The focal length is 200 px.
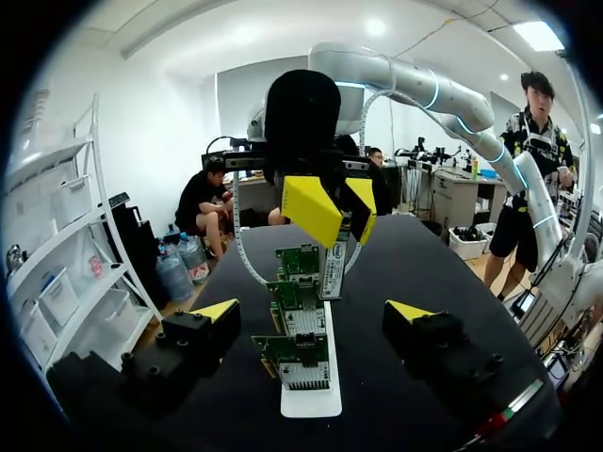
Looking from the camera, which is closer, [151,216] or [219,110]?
[151,216]

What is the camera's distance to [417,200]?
91.34 inches

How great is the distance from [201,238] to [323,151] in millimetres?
1955

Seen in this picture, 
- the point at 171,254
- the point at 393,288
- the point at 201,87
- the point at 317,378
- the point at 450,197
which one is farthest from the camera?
the point at 201,87

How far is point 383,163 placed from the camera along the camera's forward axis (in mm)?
2448

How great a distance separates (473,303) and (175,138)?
3.108 metres

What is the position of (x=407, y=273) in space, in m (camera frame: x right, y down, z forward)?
(0.228, 0.103, 0.423)

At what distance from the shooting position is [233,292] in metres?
0.421

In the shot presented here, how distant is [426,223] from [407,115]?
5.880ft

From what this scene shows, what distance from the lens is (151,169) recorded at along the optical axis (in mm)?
1628

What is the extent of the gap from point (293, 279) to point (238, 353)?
16.4cm

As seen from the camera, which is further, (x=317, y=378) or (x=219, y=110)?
(x=219, y=110)

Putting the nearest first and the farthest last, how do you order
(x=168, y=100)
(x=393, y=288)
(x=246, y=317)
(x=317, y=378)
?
1. (x=317, y=378)
2. (x=246, y=317)
3. (x=393, y=288)
4. (x=168, y=100)

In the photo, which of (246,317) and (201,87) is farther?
(201,87)

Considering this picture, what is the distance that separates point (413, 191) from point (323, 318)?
2596 mm

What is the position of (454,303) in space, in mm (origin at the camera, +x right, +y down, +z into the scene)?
(292, 150, 306)

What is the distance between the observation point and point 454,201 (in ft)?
5.079

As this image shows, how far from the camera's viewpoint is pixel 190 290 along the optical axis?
1452 mm

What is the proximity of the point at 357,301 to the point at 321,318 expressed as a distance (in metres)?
0.157

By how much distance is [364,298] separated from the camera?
0.371 metres

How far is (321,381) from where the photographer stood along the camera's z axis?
0.180m

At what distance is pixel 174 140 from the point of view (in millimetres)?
1997

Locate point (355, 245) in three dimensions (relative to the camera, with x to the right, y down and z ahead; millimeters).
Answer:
(129, 44, 565)
